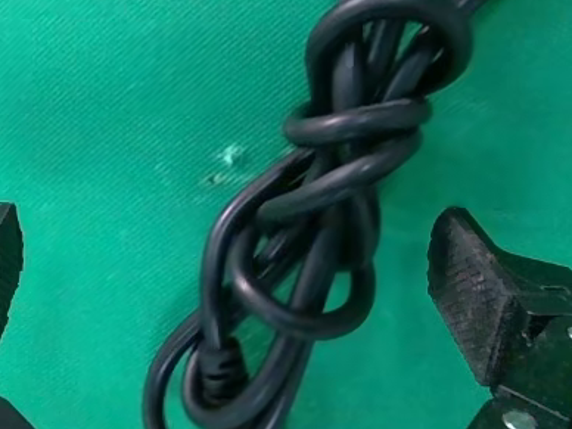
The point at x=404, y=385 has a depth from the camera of 8 inches.
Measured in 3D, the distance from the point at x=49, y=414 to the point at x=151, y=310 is 2 inches.
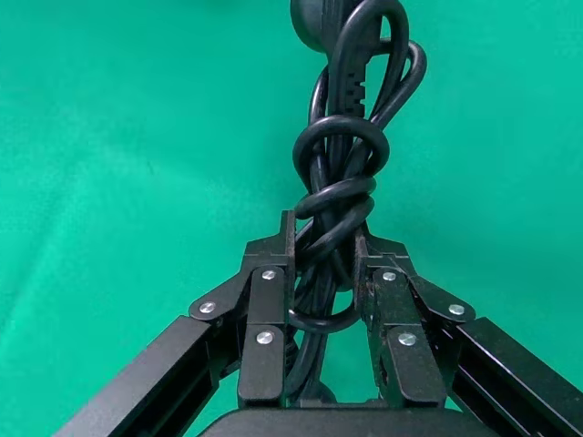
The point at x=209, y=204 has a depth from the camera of 10 inches.
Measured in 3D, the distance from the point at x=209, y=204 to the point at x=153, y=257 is 2 inches.
